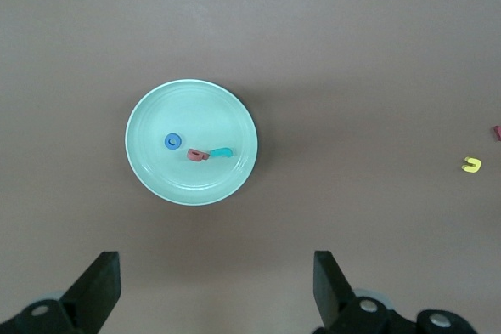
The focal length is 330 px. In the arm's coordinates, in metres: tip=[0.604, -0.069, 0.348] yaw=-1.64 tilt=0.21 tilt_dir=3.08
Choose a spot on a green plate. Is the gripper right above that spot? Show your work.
Green plate: at (194, 107)
Spot straight below the gripper: (230, 106)
Error right in the picture ≈ -0.055 m
Error up in the picture ≈ -0.001 m
Picture right, in the arm's axes = (cos(yaw), sin(yaw)) = (cos(-1.64), sin(-1.64)) = (-0.069, -0.998)
Picture up, in the arm's axes = (-sin(yaw), cos(yaw)) = (0.998, -0.069)
Move = error right × picture right + error up × picture up = -0.055 × (-0.069, -0.998) + (-0.001) × (0.998, -0.069) = (0.003, 0.055) m
New position = tip + move = (0.604, -0.069) + (0.003, 0.055) = (0.607, -0.014) m
Distance to move = √(0.003² + 0.055²) = 0.055 m
Lined up (within 0.02 m)? 0.055 ≥ 0.02, so no
